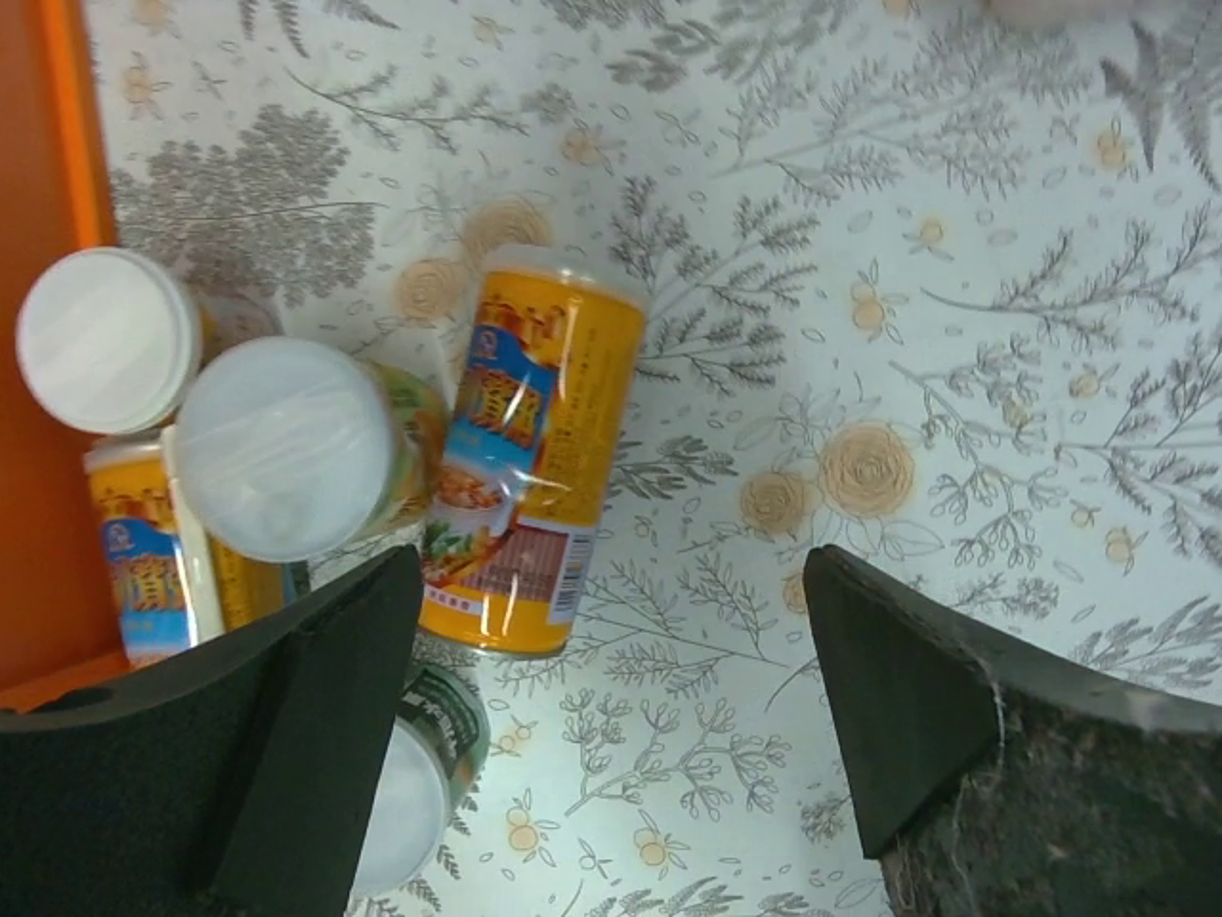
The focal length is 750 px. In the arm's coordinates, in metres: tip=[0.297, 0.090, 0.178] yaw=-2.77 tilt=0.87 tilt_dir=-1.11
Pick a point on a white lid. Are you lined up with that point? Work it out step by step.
White lid: pixel (107, 325)
Spot straight below the gripper: (662, 506)
Offset right in the image ≈ -0.191 m
Offset up in the image ≈ 0.069 m
Image right, in the arm's axes = (cos(yaw), sin(yaw)) = (cos(-2.77), sin(-2.77)) = (-0.932, -0.363)
Image up, in the arm's axes = (-sin(yaw), cos(yaw)) = (0.363, -0.932)
Move = offset right · image right + offset up · image up = -0.191 · (-0.932, -0.363) + 0.069 · (0.363, -0.932) = (0.203, 0.005) m
Target = tip + move = (0.297, 0.090) + (0.203, 0.005) = (0.500, 0.095) m
Distance to move = √(0.203² + 0.005²) = 0.203 m
Lined up (within 0.02 m)? 0.203 ≥ 0.02, so no
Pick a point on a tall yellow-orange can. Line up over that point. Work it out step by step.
Tall yellow-orange can: pixel (558, 333)
Spot straight below the gripper: (662, 506)
Offset right in the image ≈ -0.031 m
Offset up in the image ≈ 0.064 m
Image right, in the arm's axes = (cos(yaw), sin(yaw)) = (cos(-2.77), sin(-2.77)) = (-0.932, -0.363)
Image up, in the arm's axes = (-sin(yaw), cos(yaw)) = (0.363, -0.932)
Move = offset right · image right + offset up · image up = -0.031 · (-0.932, -0.363) + 0.064 · (0.363, -0.932) = (0.052, -0.048) m
Target = tip + move = (0.297, 0.090) + (0.052, -0.048) = (0.349, 0.042) m
Distance to move = √(0.052² + (-0.048)²) = 0.071 m
Lined up before moving (within 0.02 m)? 0.071 ≥ 0.02, so no
